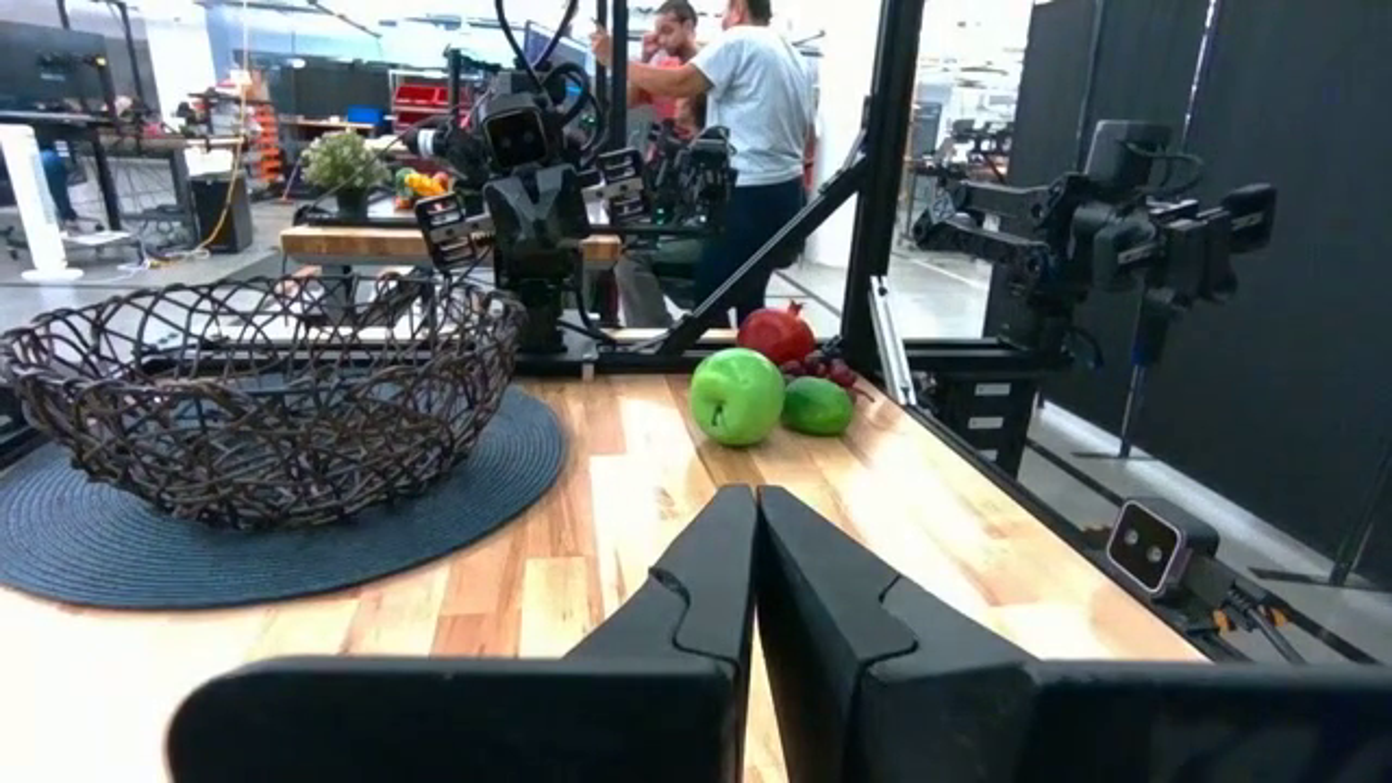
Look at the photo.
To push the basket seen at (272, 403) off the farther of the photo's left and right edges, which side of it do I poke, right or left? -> left
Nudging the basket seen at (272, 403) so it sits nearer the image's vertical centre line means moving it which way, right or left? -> right
